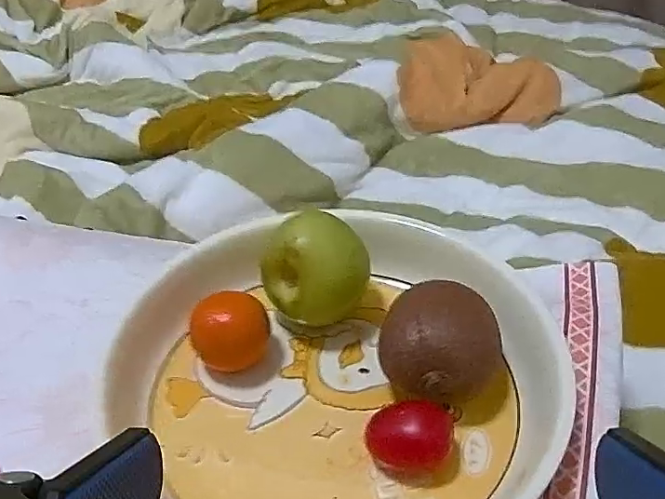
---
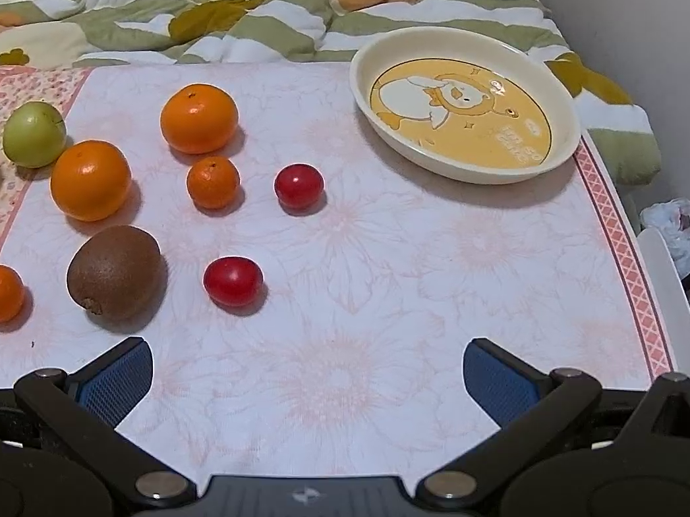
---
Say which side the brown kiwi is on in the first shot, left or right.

right

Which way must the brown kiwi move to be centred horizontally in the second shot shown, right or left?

right

